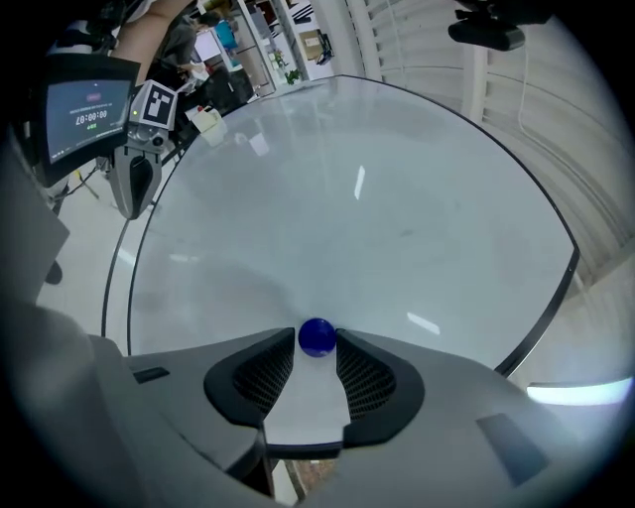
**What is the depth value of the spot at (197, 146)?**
about 44.1 cm

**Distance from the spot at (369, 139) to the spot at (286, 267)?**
about 24.7 cm

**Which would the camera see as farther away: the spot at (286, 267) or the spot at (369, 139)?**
the spot at (369, 139)

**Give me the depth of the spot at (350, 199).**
about 17.0 cm

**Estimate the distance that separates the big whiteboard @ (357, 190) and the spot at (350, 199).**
about 1.8 cm

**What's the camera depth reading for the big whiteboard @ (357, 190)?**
about 17.4 cm

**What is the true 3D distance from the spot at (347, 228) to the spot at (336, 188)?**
about 6.1 cm

